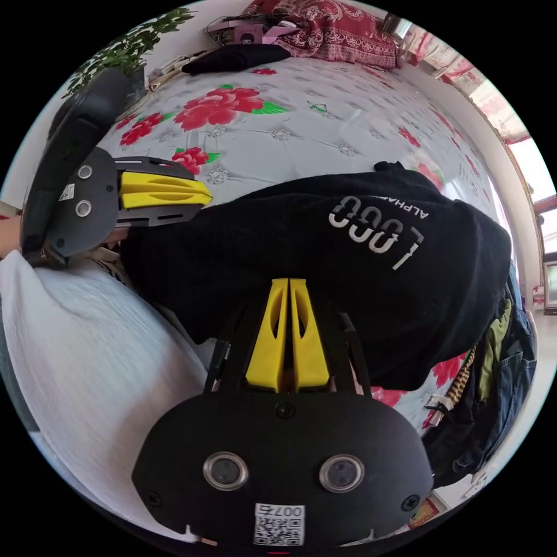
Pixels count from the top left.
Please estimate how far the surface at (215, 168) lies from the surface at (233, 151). Roughly 1.7 inches
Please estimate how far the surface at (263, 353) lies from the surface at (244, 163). Roughly 10.2 inches
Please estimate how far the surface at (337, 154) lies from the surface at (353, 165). Roughly 1.3 inches
